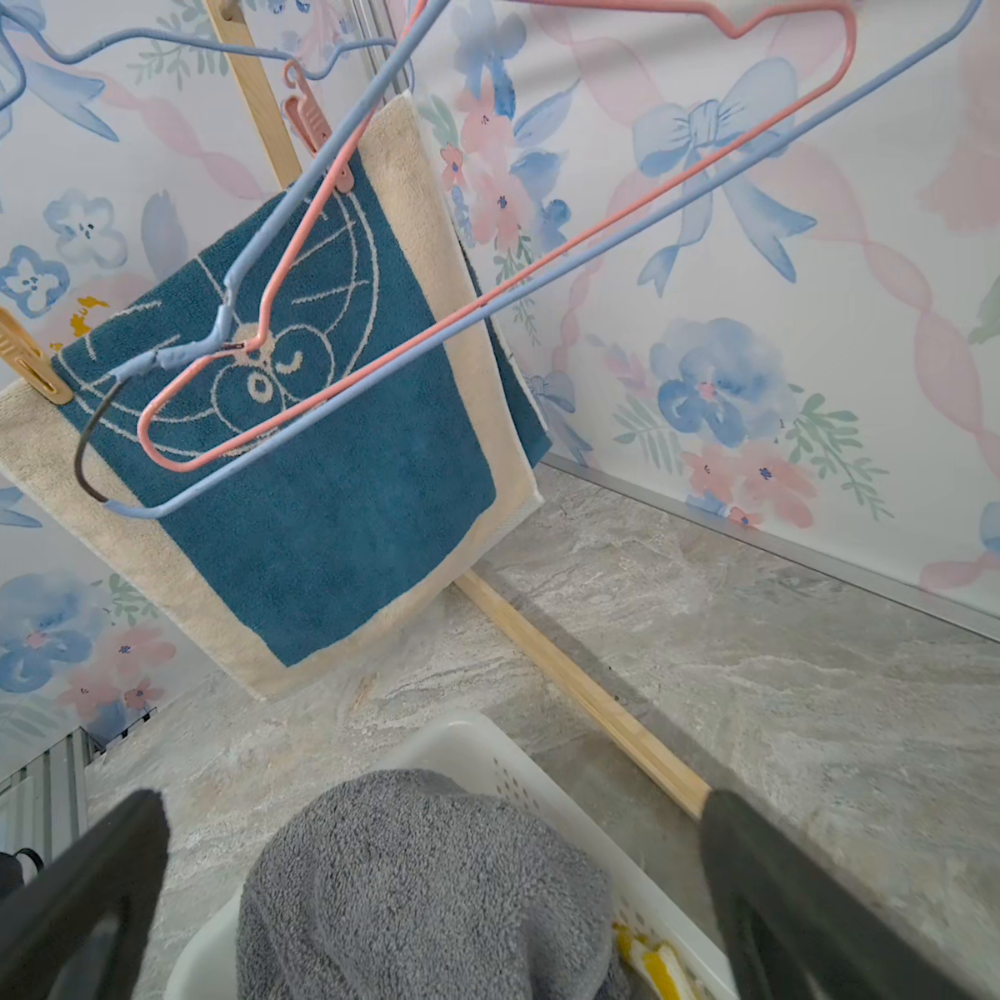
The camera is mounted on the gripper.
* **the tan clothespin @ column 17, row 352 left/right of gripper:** Left
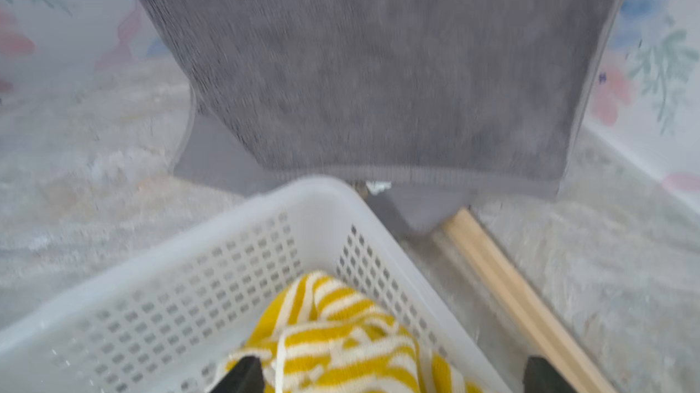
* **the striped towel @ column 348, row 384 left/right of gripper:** Left
